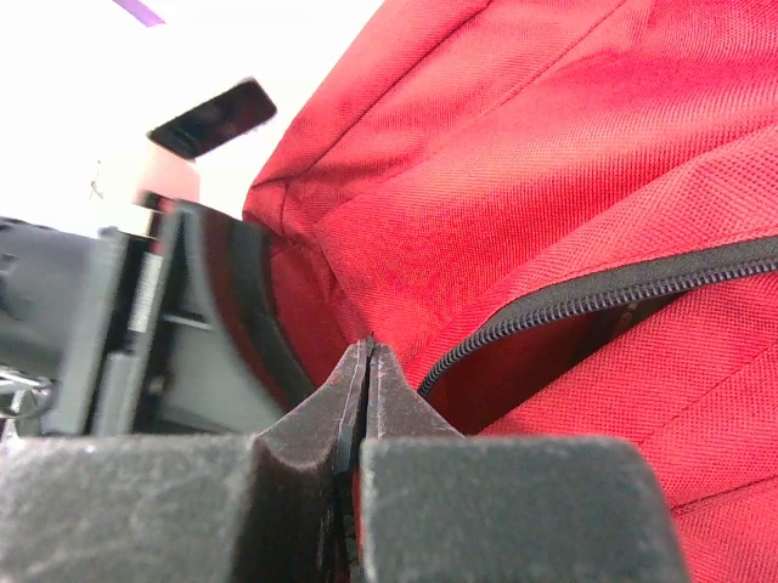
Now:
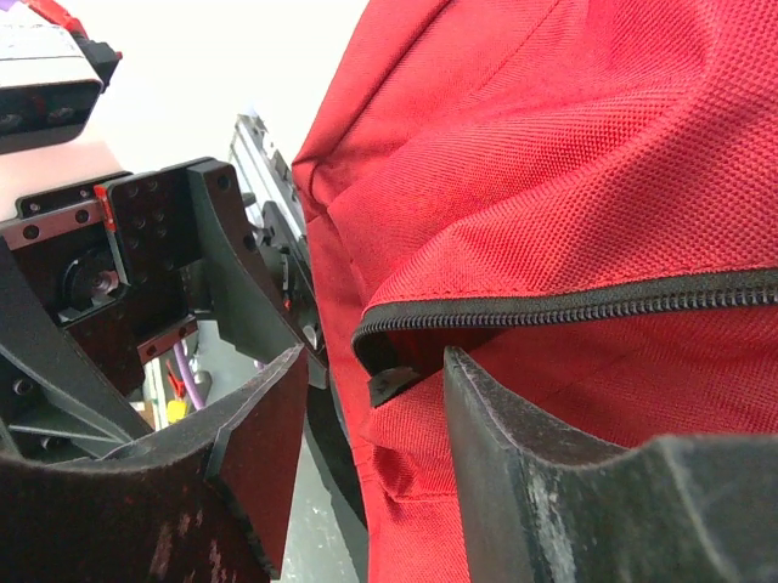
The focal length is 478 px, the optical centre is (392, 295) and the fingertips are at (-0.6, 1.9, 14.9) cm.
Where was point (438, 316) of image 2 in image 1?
[682, 276]
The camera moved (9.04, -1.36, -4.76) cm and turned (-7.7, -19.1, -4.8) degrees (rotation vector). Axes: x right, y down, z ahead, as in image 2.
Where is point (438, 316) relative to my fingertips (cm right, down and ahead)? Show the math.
Same point in image 1: (682, 276)
Lens distortion: small
Without the rotation = (682, 276) rotated by (7.7, 19.1, 4.8) degrees = (980, 234)
Disparity in x = 980 - 438 = 542 px
Pixels from centre = 980 - 392 = 588 px
Depth = (focal length * move right - pixels from centre * move ahead) / disparity = (478 * 9.04 - 588 * (-4.76)) / 542 = (4321.12 - (-2798.88)) / 542 = 7120 / 542 = 13.1 cm
Right of the camera = (x - centre x) * depth / focal length = (438 - 392) * 13.1 / 478 = 1.3 cm
Down from the camera = (y - centre y) * depth / focal length = (316 - 295) * 13.1 / 478 = 0.6 cm
From the fingertips = (right, down, depth) - fingertips = (1.3, 0.6, 13.1) - (-0.6, 1.9, 14.9) = (1.9, -1.3, -1.8) cm
Between the fingers? no
